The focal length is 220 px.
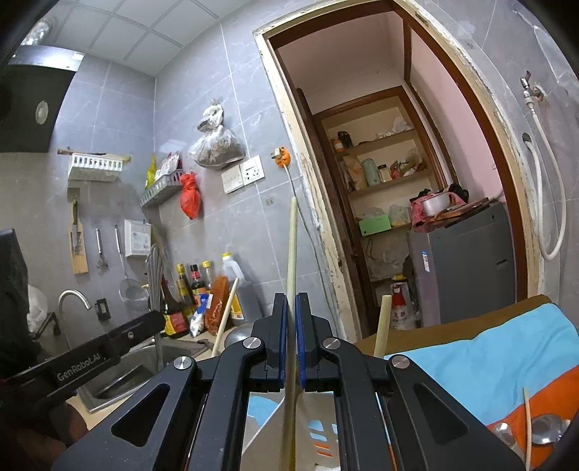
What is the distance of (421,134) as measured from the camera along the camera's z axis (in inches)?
57.37

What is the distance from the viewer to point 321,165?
29.15 inches

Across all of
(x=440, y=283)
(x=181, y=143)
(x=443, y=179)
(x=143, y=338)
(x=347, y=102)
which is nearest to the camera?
(x=143, y=338)

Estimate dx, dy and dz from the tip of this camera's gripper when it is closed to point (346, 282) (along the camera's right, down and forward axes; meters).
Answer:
(0.182, 0.087, 0.535)

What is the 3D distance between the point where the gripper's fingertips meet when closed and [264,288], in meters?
0.639

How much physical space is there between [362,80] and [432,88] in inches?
33.16

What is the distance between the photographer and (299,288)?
27.50 inches

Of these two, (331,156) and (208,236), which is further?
(331,156)

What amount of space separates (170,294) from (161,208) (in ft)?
1.566

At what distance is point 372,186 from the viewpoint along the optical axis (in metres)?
1.752

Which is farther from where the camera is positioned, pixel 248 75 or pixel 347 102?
pixel 347 102

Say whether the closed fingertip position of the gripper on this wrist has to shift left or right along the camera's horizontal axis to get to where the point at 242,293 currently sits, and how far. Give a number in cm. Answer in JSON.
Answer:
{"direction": "left", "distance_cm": 14.1}

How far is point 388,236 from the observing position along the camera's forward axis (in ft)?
5.686

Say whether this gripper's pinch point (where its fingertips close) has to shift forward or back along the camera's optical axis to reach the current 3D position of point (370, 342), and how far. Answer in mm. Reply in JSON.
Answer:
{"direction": "forward", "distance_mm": 206}

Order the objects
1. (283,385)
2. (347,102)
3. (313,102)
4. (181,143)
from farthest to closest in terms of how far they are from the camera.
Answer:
(313,102), (347,102), (181,143), (283,385)

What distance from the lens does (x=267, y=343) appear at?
81 mm

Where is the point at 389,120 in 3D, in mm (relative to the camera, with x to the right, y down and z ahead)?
(951, -1127, 1686)

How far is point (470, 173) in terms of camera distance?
39.46 inches

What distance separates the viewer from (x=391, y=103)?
5.260 feet

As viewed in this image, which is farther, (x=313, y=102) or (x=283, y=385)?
(x=313, y=102)

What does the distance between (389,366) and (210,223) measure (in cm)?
84.5

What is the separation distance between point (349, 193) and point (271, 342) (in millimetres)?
1872

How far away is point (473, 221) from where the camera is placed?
2.424ft

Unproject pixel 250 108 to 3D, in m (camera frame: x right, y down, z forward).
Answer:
(-0.135, -0.504, 0.723)

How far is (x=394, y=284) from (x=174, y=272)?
58.89 inches

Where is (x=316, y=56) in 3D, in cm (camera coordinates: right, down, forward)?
(23.0, -146.1, 128.5)

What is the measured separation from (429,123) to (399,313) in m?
1.515
